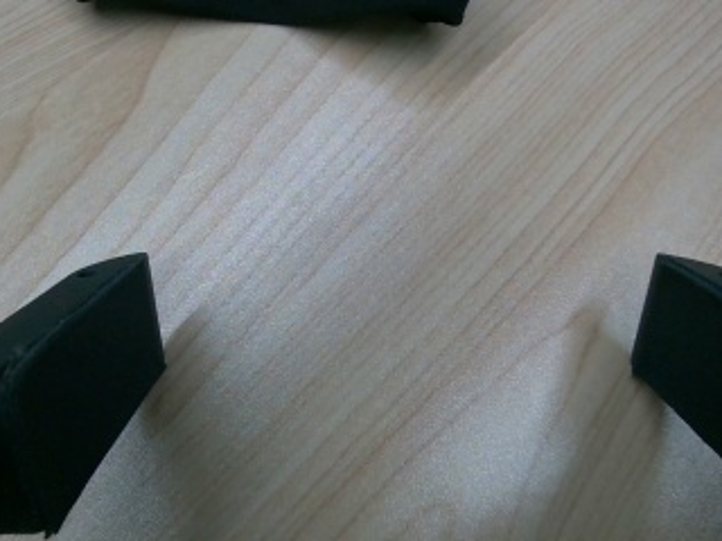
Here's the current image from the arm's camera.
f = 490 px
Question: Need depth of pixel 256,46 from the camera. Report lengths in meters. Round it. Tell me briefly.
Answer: Depth: 0.13 m.

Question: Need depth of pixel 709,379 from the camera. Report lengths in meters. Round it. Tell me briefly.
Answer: Depth: 0.07 m.

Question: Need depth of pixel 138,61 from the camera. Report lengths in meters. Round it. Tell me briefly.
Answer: Depth: 0.13 m.

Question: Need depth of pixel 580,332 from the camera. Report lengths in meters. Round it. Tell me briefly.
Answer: Depth: 0.10 m.

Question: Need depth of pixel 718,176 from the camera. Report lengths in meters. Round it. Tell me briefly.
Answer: Depth: 0.12 m.

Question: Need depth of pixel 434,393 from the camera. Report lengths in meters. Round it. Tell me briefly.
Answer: Depth: 0.10 m.

